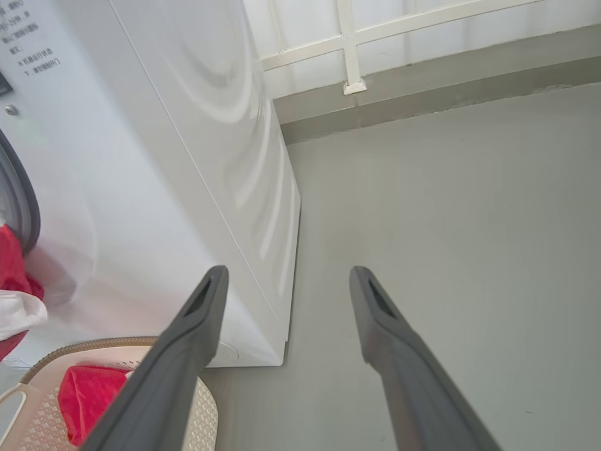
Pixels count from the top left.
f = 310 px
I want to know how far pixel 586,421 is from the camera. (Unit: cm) About 35.4 cm.
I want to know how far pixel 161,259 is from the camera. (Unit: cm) About 30.8 cm.
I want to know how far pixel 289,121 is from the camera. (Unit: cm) About 108.0 cm.
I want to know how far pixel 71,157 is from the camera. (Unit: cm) About 23.4 cm.
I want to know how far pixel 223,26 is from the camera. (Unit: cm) About 44.0 cm.
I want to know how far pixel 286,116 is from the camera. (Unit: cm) About 111.9 cm.
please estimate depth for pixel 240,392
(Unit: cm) About 47.5 cm.
